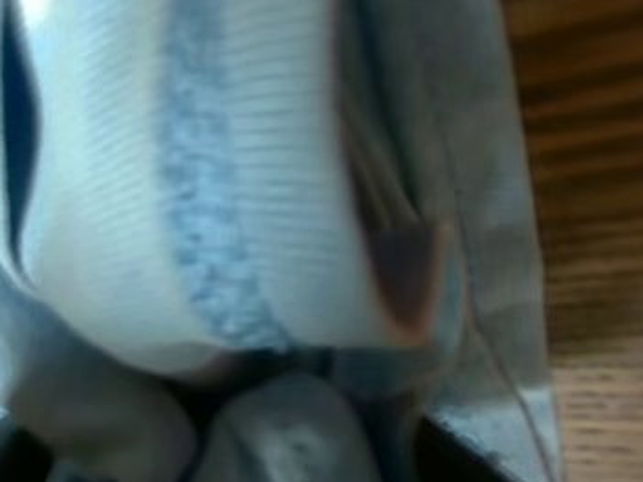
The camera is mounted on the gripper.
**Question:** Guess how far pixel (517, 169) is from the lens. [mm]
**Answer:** 77

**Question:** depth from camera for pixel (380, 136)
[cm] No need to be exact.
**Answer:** 7

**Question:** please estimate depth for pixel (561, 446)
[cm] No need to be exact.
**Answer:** 10

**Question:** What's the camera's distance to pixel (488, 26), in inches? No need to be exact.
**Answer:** 3

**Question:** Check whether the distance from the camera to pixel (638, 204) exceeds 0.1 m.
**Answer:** no

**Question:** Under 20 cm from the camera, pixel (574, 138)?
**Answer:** yes

